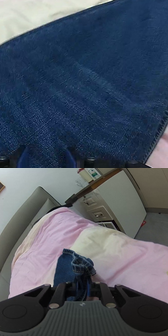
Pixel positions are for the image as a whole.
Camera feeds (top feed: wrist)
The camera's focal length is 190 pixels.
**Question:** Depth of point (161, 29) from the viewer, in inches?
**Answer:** Approx. 9.2 in.

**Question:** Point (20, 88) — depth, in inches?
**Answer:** Approx. 6.2 in.

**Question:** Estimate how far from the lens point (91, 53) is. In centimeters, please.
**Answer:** Approx. 19.4 cm.

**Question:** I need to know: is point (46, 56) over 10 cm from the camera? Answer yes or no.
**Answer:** Yes.

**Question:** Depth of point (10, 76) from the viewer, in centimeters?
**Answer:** Approx. 16.2 cm.

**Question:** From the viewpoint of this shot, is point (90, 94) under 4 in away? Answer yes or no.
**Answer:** No.

